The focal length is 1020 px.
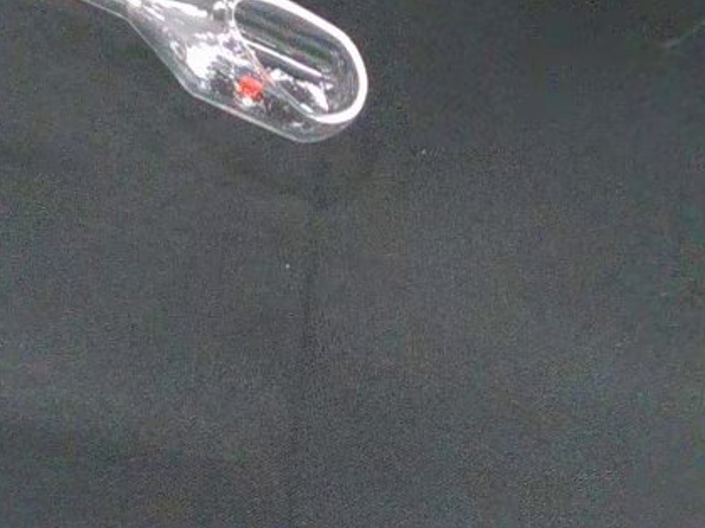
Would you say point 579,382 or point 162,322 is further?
point 579,382

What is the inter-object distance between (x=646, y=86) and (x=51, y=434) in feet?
0.753

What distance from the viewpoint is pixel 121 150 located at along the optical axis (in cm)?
28.9

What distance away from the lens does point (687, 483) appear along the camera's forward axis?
29.6cm

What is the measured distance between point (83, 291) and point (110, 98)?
0.062m

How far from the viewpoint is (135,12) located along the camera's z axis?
1.010ft

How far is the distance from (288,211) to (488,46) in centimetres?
10.0

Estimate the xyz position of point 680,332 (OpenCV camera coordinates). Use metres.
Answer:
(0.099, 0.020, 0.318)

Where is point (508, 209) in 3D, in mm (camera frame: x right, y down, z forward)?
(48, -17, 319)

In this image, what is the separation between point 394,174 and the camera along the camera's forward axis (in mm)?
312

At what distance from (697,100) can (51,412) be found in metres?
0.241

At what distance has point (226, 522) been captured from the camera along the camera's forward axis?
0.253m

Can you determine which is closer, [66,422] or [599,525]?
[66,422]

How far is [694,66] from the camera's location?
14.51 inches

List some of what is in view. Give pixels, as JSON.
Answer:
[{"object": "clear glass scoop", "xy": [238, 59]}]

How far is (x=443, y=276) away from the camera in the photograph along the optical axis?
301mm

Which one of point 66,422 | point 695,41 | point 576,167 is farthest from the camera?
point 695,41

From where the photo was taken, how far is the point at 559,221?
0.322 meters
